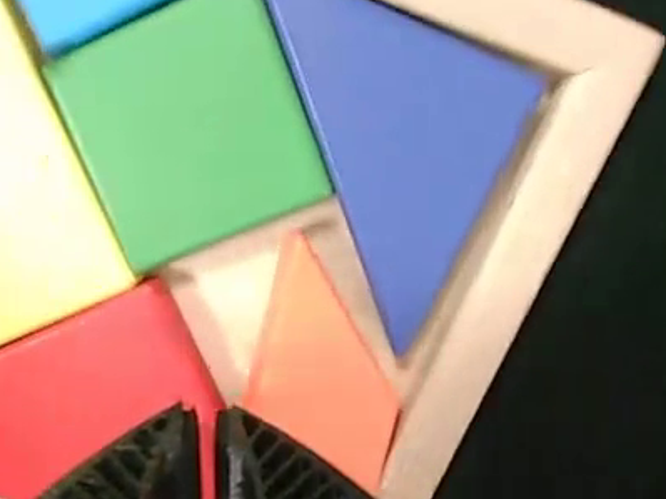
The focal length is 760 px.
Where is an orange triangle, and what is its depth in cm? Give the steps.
Position in the image: (316, 376)
Opposite edges: (258, 342), (390, 377)
Span in pixels = sqrt((390 - 258)**2 + (377 - 342)**2) = 137 px
Actual span ~ 2.4 cm
Distance from the camera = focal length * actual span / span in pixels = 760 * 2.4 / 137 = 13.3 cm
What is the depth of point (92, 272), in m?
0.13
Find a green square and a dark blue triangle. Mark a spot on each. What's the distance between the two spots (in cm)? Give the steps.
Green square: pixel (186, 119), depth ~ 12.2 cm
Dark blue triangle: pixel (413, 126), depth ~ 11.9 cm
Gap in the image plane ~ 3.6 cm
Depth gap = 12.2 - 11.9 = 0.3 cm
Distance = sqrt(gap in the image plane**2 + depth gap**2) = sqrt(3.6**2 + 0.3**2) = 3.6 cm
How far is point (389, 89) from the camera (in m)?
0.12
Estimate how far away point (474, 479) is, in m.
0.14
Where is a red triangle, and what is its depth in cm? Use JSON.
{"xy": [45, 418], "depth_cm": 13.8}
